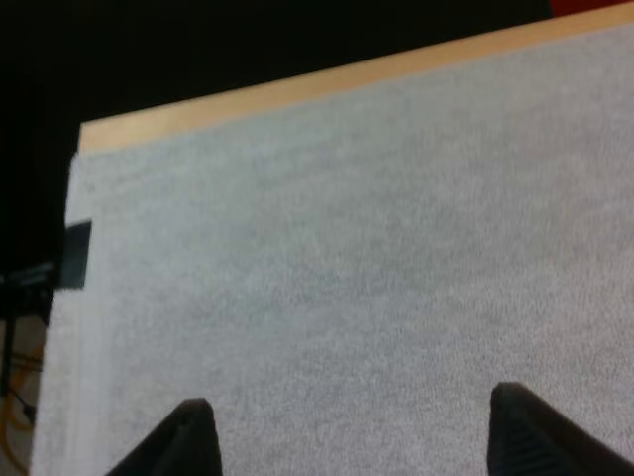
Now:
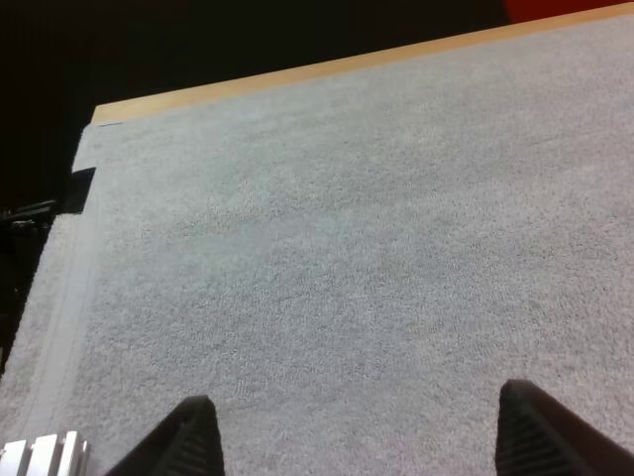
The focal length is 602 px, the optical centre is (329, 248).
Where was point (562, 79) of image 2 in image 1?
[616, 110]
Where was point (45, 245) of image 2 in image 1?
[47, 332]
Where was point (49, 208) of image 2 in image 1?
[45, 277]
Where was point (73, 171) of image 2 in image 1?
[67, 224]
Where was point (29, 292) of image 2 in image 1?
[38, 401]
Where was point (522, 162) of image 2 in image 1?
[577, 234]
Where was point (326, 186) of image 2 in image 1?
[355, 261]
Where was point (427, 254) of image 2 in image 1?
[476, 367]
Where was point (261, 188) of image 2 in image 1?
[282, 260]
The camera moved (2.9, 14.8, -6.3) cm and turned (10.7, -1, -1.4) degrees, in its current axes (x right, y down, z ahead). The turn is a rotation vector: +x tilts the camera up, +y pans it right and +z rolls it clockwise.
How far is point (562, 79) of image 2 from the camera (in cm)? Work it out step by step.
Same point in image 1: (616, 110)
Lens distortion: small
Corrected for the turn = (616, 110) rotated by (-10.7, 1, 1.4) degrees = (624, 231)
Shift in y = 231 - 79 = 152 px
Pixels from centre = 231 - 248 = -17 px
Depth = (focal length × move down - pixels from centre × move ahead) / shift = (602 × 14.8 - (-17) × (-6.3)) / 152 = (8909.6 - 107.1) / 152 = 8802.5 / 152 = 57.9 cm
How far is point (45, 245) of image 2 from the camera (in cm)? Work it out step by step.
Same point in image 1: (47, 332)
Lens distortion: small
Corrected for the turn = (47, 332) rotated by (-10.7, 1, 1.4) degrees = (44, 443)
Shift in y = 443 - 245 = 198 px
Pixels from centre = 443 - 248 = 195 px
Depth = (focal length × move down - pixels from centre × move ahead) / shift = (602 × 14.8 - 195 × (-6.3)) / 198 = (8909.6 - (-1228.5)) / 198 = 10138.1 / 198 = 51.2 cm
